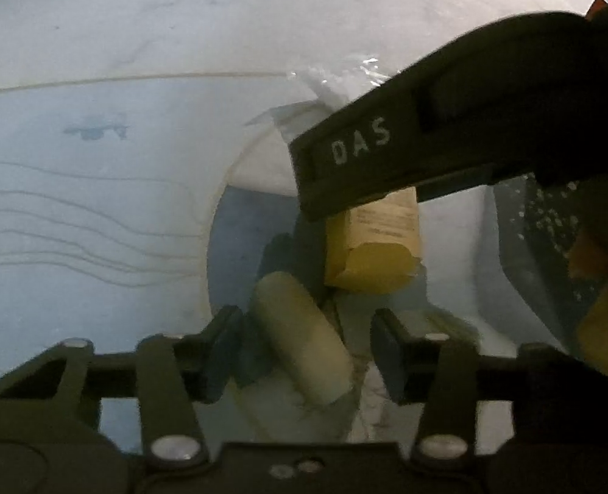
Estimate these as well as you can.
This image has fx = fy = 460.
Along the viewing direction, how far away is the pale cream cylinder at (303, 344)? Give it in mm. Approx. 149mm.
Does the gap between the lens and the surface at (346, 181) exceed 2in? Yes.
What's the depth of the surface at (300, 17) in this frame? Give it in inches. Approx. 11.5in.
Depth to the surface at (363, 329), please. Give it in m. Approx. 0.177m.
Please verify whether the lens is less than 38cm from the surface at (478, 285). Yes.
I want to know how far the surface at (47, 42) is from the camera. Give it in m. Approx. 0.228m.
